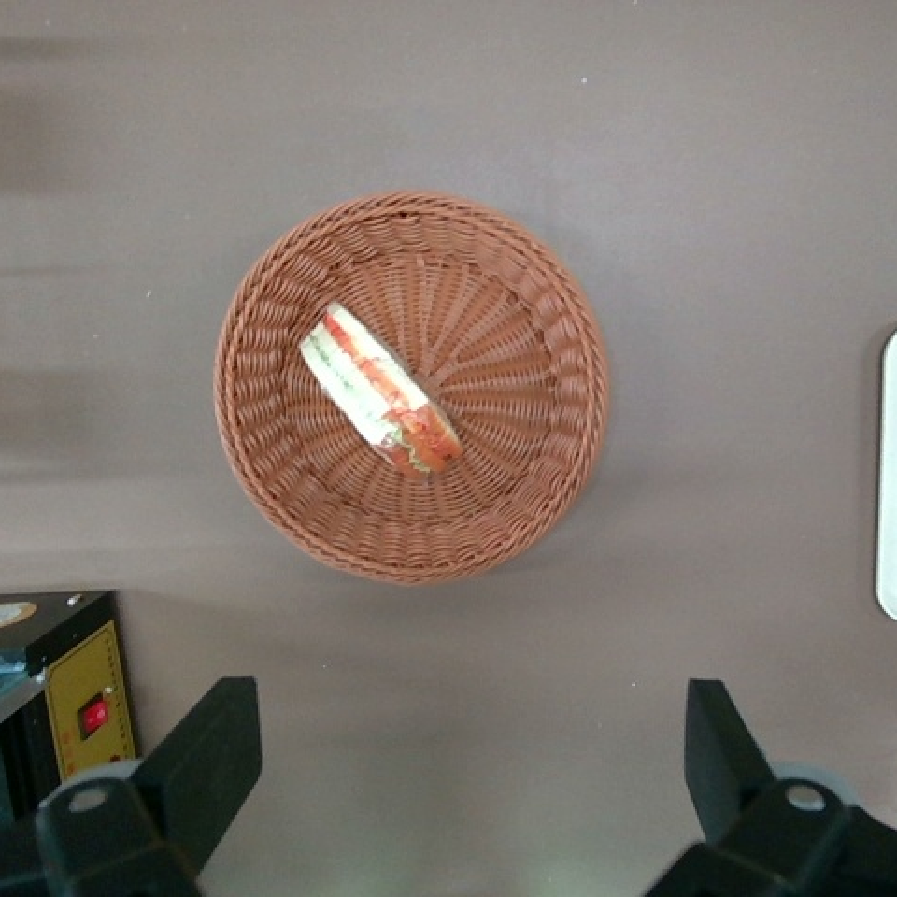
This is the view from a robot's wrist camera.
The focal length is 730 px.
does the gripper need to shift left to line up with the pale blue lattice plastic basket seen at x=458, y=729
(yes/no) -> No pale blue lattice plastic basket in view
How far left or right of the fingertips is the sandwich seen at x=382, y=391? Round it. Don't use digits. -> Left by nine centimetres
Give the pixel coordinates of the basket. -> x=529, y=357
